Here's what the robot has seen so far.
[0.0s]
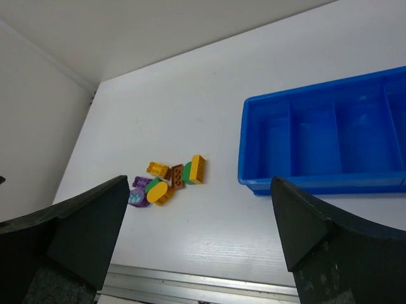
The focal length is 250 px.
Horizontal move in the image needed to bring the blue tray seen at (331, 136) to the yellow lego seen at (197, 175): left.
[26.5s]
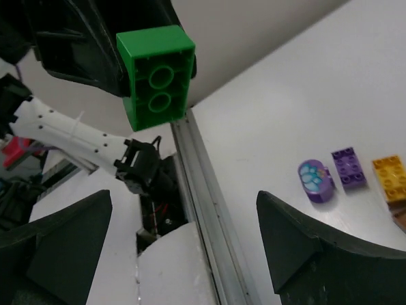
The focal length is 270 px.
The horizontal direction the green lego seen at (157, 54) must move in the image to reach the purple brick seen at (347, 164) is right.
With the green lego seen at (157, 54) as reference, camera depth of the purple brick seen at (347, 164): farther.
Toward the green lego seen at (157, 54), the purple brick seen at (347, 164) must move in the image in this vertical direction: up.
